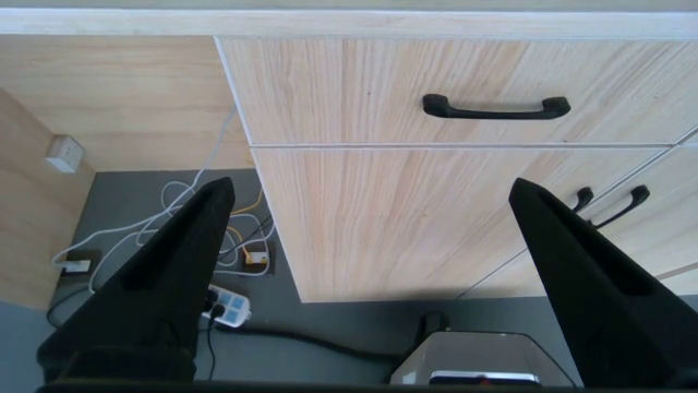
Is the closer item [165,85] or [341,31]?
[341,31]

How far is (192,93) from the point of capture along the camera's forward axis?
0.860 meters

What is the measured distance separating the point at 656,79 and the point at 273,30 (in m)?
0.308

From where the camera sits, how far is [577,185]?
453 millimetres

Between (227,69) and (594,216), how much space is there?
0.538m

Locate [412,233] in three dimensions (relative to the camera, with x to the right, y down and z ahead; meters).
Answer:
(0.096, 0.051, 0.562)

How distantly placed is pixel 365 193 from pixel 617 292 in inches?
14.28

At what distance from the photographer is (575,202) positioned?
493 mm

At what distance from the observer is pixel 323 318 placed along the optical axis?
970 mm

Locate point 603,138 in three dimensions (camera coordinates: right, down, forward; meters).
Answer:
(0.256, -0.063, 0.368)

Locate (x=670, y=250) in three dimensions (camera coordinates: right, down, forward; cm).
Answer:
(63.1, 10.0, 72.1)

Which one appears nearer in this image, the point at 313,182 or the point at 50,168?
the point at 313,182

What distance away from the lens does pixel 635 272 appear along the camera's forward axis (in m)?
0.087

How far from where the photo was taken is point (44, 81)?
81.3 cm

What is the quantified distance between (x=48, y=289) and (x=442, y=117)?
110.8 cm

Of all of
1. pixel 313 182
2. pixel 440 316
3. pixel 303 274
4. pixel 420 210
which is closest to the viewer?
pixel 313 182

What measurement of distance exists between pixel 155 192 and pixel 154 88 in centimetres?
36.0

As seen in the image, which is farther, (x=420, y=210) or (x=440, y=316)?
(x=440, y=316)

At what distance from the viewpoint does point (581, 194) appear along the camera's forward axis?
0.467m

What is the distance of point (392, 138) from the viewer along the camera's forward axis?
349 millimetres

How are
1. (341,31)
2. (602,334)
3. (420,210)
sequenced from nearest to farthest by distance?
(602,334) → (341,31) → (420,210)

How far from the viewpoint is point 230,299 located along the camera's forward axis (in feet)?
3.131

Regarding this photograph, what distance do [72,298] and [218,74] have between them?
27.80 inches
